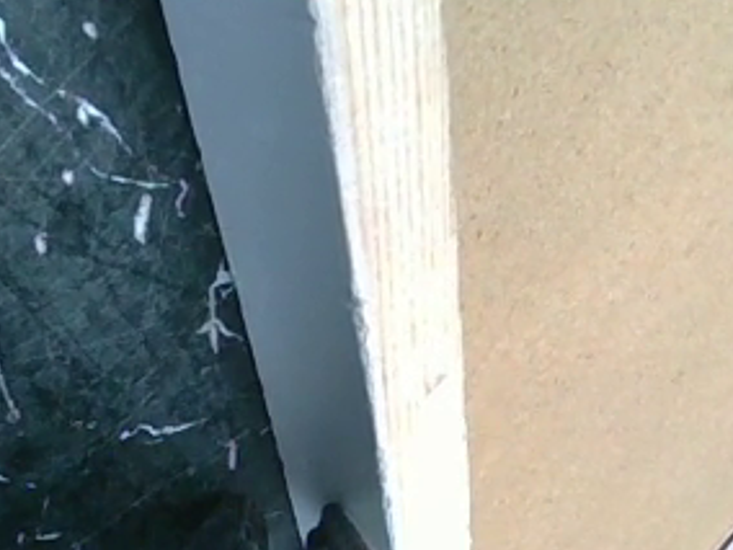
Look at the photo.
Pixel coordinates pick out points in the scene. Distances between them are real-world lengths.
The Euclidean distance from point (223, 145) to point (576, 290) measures 8.3 cm.
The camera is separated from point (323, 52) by 9.2 cm.
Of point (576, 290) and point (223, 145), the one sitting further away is point (576, 290).
